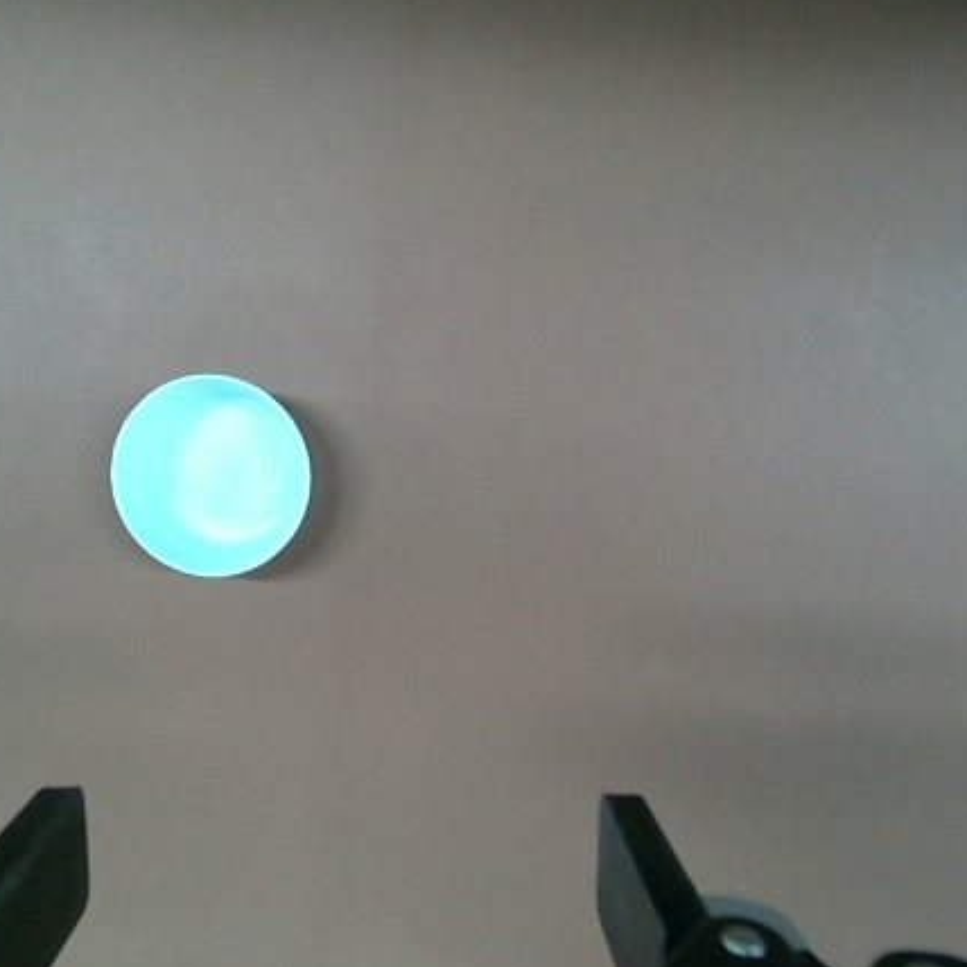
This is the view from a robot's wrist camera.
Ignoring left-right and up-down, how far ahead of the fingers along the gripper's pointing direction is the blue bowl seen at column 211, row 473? 39.8 cm.
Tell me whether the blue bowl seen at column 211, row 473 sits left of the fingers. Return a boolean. True
